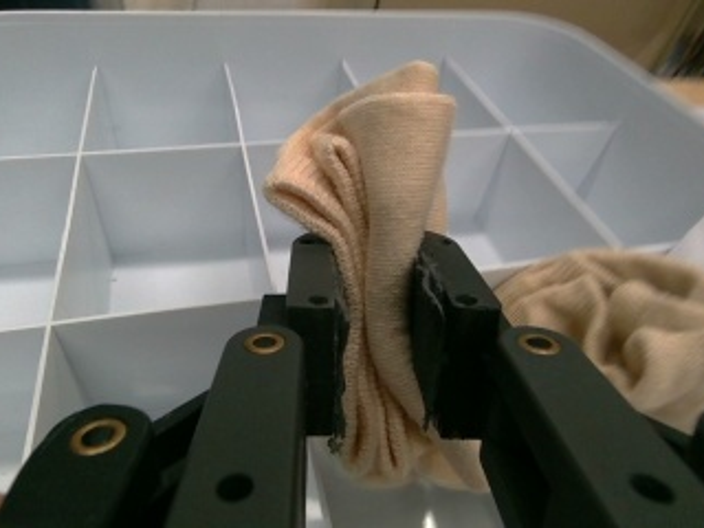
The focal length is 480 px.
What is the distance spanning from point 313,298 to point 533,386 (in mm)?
36

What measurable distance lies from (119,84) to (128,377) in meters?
0.154

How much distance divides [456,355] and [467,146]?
0.161m

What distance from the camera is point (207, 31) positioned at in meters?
0.225

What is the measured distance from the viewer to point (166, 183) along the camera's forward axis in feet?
0.619

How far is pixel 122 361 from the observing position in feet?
0.446

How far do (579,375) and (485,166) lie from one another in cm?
18.0

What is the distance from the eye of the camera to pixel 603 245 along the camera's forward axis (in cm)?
18.0

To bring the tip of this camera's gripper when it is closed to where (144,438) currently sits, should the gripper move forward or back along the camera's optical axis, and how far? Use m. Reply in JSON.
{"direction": "back", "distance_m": 0.058}

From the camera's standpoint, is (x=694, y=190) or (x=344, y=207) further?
(x=694, y=190)

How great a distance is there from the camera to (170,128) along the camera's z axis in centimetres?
24.7

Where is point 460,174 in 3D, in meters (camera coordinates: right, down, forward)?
(0.051, -0.042, 0.231)

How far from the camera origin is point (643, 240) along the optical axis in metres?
0.231

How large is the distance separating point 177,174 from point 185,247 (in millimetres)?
39

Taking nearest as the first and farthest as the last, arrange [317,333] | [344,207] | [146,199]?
[317,333], [344,207], [146,199]

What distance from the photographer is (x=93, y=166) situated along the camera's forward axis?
0.175 m

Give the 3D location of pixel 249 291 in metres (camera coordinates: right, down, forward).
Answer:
(-0.045, 0.012, 0.208)

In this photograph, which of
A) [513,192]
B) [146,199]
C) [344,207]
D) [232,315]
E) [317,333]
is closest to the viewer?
[317,333]

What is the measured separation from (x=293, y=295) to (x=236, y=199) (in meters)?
0.132

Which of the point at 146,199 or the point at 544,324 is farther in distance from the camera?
the point at 146,199

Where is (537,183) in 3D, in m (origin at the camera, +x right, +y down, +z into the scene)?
(0.079, -0.035, 0.210)

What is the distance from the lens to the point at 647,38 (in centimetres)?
168.2

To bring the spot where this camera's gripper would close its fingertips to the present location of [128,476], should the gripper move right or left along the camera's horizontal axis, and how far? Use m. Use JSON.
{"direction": "left", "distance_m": 0.027}

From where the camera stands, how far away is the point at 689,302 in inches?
4.83

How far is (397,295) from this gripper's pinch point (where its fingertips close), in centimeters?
1.7

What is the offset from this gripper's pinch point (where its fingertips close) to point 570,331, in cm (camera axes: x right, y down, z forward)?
(6.1, 1.2, 3.0)

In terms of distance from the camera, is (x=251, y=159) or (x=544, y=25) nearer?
(x=251, y=159)
